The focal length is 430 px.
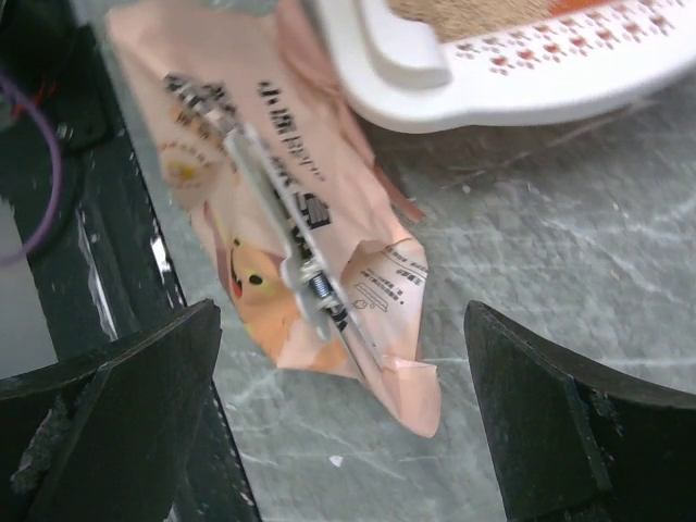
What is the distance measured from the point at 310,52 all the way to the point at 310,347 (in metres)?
0.18

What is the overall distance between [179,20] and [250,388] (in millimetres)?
265

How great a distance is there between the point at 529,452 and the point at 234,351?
297 mm

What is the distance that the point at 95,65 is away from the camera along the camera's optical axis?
1.276 feet

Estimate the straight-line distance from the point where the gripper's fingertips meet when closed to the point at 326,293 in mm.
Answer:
49

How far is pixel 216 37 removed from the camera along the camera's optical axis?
23.7 cm

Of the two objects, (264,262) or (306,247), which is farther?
(264,262)

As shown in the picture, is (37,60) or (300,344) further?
(37,60)

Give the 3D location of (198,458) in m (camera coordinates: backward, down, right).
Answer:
(-0.344, 0.162, -0.128)

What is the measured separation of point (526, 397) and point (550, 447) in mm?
13

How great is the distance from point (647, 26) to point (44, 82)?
47.1cm

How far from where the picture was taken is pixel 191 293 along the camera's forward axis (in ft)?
1.19

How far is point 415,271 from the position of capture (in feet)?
0.86

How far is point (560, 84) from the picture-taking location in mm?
247

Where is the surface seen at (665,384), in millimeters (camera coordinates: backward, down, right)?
(-329, 98, 240)

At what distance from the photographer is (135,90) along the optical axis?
0.717ft

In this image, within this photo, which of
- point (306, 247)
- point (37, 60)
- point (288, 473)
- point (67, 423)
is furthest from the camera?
point (37, 60)

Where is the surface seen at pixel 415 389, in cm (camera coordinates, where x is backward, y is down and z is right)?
(-24.1, 7.4, 3.4)

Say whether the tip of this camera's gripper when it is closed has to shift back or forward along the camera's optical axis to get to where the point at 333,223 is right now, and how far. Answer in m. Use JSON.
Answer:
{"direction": "forward", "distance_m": 0.060}

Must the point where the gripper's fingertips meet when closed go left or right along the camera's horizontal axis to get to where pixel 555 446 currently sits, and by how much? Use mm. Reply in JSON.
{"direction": "right", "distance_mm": 44}

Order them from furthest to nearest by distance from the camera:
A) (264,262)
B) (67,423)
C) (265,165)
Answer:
1. (264,262)
2. (265,165)
3. (67,423)

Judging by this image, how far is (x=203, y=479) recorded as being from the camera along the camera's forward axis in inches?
13.46

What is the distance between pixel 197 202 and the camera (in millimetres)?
282

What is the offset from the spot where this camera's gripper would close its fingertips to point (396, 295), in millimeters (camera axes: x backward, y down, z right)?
(-106, 3, 29)

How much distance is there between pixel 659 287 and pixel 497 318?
0.962 feet

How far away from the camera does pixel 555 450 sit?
82 mm

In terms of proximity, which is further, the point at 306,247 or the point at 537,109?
the point at 537,109
